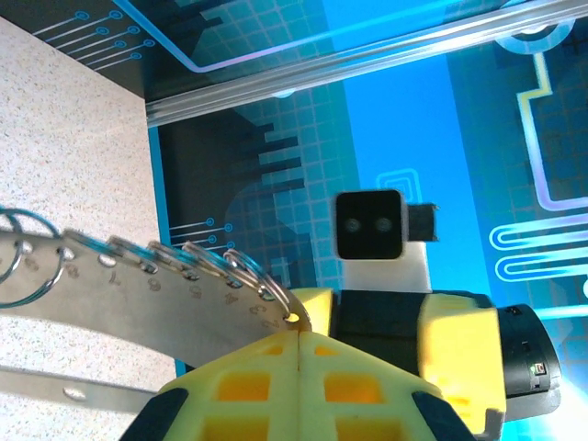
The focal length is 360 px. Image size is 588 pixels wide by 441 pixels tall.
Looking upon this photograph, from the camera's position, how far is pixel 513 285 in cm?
60.0

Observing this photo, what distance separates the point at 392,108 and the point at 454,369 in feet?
2.038

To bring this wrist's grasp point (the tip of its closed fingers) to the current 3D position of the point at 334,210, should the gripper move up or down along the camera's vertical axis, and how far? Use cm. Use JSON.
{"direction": "up", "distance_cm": 4.0}

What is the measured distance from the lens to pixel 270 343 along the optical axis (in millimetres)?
82

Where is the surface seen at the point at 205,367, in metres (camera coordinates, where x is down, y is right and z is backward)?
(0.029, -0.018, -0.071)

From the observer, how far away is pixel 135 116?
0.703m

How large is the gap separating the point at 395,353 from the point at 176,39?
0.576m

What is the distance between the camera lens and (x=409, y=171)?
2.141ft

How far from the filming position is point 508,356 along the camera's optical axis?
0.745ft

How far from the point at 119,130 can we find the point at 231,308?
0.652 m

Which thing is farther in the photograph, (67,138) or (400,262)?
(67,138)

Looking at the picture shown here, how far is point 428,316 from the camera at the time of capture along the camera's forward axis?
0.122 meters

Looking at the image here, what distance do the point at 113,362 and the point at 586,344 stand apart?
75.0 centimetres

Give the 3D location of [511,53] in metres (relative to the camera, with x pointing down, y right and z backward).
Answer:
(-0.289, 0.378, -0.616)

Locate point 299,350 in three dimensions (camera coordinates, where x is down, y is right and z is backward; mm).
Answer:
(29, 1, -78)

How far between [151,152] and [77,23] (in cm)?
29.1

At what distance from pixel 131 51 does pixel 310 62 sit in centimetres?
31.4

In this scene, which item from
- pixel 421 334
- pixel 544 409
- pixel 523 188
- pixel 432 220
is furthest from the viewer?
pixel 523 188

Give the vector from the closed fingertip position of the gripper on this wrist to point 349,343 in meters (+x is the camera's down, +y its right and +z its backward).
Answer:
(0.030, 0.028, -0.093)

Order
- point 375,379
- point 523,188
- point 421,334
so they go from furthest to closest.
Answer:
point 523,188 → point 421,334 → point 375,379

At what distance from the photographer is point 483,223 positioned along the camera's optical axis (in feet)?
2.021

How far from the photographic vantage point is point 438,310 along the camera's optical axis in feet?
0.432

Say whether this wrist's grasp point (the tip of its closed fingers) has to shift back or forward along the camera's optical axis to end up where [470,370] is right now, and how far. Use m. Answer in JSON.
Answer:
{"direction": "forward", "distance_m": 0.023}

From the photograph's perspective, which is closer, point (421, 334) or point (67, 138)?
point (421, 334)

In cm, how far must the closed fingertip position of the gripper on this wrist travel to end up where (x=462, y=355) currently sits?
6.0

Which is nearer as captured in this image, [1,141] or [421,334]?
[421,334]

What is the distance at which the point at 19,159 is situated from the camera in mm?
453
